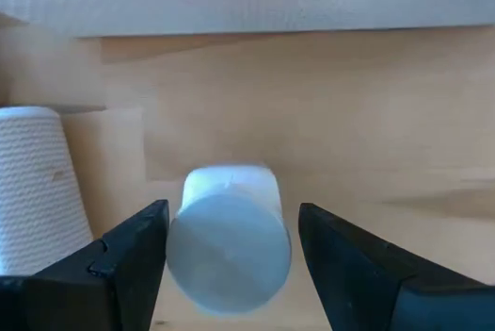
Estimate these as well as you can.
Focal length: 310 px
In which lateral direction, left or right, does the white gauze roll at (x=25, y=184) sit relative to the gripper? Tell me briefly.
Pretty sure it's left.
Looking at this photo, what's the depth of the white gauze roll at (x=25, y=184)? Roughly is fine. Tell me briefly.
Its depth is about 6 inches.
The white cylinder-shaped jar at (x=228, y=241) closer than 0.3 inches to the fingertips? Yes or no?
No
